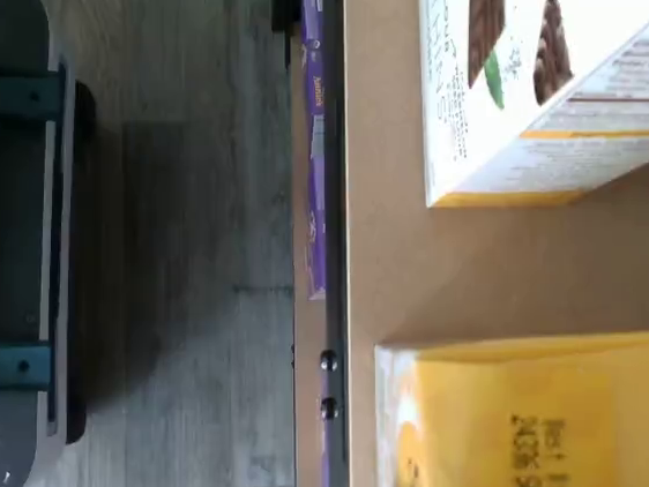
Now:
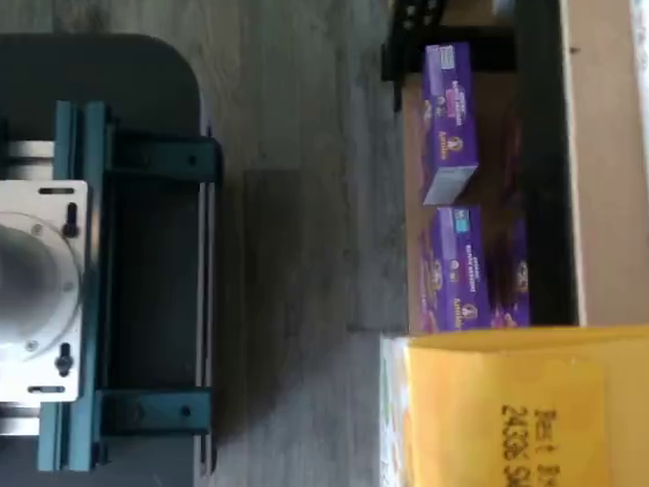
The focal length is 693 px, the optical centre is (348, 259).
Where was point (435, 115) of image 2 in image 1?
[310, 60]
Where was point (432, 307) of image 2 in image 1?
[310, 262]
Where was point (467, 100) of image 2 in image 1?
hidden
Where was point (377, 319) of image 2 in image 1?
[264, 279]
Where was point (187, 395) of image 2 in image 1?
[26, 349]
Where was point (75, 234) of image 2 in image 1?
out of view
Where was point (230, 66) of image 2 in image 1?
[109, 10]
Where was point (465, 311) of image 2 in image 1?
hidden
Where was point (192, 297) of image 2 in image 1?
[36, 245]
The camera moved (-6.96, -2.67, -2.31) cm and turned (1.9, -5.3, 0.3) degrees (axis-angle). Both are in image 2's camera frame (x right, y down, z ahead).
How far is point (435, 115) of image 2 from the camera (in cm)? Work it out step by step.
In image 1: (310, 60)
Lens distortion: small
With the camera's turn undone = (310, 60) rotated by (-1.9, 5.3, -0.3) degrees = (373, 85)
Parallax in x = 373 - 435 = -62 px
Pixels from centre = 373 - 348 = 25 px
Depth = (focal length * move right - pixels from centre * move ahead) / parallax = (693 * (-6.96) - 25 * (-2.31)) / (-62) = (-4823.28 - (-57.75)) / (-62) = -4765.53 / (-62) = 76.9 cm
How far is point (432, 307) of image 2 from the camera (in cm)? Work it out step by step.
In image 1: (310, 262)
Lens distortion: small
With the camera's turn undone = (310, 262) rotated by (-1.9, 5.3, -0.3) degrees = (374, 285)
Parallax in x = 374 - 432 = -58 px
Pixels from centre = 374 - 348 = 26 px
Depth = (focal length * move right - pixels from centre * move ahead) / parallax = (693 * (-6.96) - 26 * (-2.31)) / (-58) = (-4823.28 - (-60.06)) / (-58) = -4763.22 / (-58) = 82.1 cm
